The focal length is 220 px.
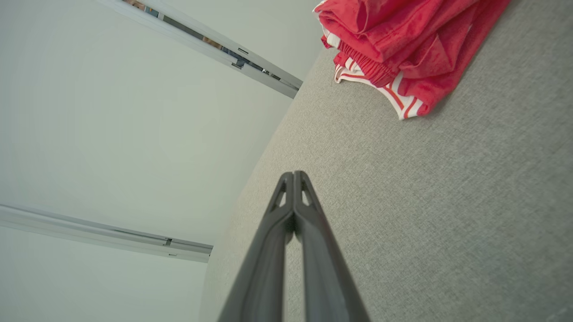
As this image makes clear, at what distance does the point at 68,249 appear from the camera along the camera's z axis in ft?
2.815

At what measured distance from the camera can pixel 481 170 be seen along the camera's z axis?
137 mm

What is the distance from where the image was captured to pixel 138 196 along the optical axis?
3.363 ft

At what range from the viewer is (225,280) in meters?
0.460

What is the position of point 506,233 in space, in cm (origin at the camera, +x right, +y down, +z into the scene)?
(12.6, 4.2, 12.0)

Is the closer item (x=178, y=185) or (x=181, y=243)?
(x=178, y=185)

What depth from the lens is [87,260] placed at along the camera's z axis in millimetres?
883

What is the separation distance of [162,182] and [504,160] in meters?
1.121

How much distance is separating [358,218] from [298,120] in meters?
0.233

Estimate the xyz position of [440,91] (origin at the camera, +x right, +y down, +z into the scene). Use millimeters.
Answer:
(116, -51, 161)

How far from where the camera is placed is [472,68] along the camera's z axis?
0.156 m

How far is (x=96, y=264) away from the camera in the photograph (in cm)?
89.7

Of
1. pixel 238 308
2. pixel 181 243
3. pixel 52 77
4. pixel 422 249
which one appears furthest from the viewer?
pixel 181 243

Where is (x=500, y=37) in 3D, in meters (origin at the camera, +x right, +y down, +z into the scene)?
(0.149, -0.084, 0.145)

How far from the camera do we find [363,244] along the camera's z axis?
194mm

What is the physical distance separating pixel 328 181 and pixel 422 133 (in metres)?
0.112

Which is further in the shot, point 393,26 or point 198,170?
point 198,170

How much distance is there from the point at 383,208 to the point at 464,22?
0.148 m

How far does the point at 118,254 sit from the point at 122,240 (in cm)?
12.1

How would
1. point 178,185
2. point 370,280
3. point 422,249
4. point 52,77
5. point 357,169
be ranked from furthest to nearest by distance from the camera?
point 178,185
point 52,77
point 357,169
point 370,280
point 422,249

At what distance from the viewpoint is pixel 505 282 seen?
4.56 inches

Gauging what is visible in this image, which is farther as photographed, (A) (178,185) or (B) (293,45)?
(A) (178,185)

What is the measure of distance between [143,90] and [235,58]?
1.139 feet
